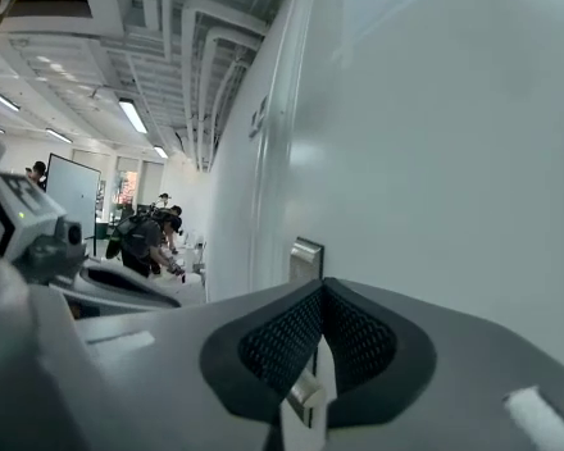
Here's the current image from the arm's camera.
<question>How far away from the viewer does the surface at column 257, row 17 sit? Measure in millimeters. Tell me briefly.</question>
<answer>Somewhere near 712 mm.</answer>
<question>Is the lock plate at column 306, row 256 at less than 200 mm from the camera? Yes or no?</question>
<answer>no</answer>
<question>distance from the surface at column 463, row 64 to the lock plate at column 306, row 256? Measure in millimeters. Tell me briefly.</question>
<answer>Best guess: 242 mm.</answer>
